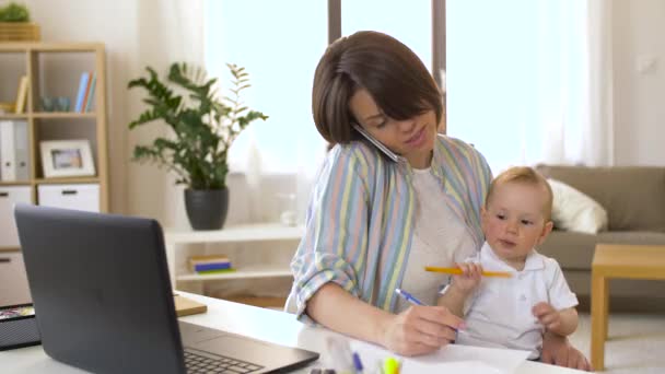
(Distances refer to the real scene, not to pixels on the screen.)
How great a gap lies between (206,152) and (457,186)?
3.16m

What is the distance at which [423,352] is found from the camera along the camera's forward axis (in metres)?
1.35

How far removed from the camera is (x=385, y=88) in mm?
1629

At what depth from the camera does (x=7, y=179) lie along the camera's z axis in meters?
4.88

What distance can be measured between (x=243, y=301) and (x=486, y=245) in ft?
12.2

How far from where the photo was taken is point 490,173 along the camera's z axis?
6.30 feet

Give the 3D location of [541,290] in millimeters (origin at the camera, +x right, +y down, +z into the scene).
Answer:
(398, 196, 1692)

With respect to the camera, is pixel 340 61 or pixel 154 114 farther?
pixel 154 114

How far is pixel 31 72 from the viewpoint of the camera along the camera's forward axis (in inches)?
193

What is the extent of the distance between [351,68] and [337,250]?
1.10ft

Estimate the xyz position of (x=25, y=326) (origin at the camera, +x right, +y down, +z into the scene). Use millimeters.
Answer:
(-557, 253, 1618)

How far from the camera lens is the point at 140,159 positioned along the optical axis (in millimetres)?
5320

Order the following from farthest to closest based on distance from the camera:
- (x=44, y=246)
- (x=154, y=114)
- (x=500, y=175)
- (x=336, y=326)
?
(x=154, y=114), (x=500, y=175), (x=336, y=326), (x=44, y=246)

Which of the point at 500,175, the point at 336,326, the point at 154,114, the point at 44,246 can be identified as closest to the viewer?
the point at 44,246

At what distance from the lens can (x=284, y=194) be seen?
5539 mm

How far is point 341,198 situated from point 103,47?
360cm

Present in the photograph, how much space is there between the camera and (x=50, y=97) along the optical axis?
517 centimetres

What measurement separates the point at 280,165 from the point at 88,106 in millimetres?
1217

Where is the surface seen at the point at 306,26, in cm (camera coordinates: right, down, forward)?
(-16, -98, 547)

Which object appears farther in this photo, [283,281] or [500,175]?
[283,281]

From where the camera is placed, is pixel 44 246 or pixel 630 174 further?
pixel 630 174

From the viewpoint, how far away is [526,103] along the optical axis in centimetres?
549

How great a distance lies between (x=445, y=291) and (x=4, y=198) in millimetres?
3762
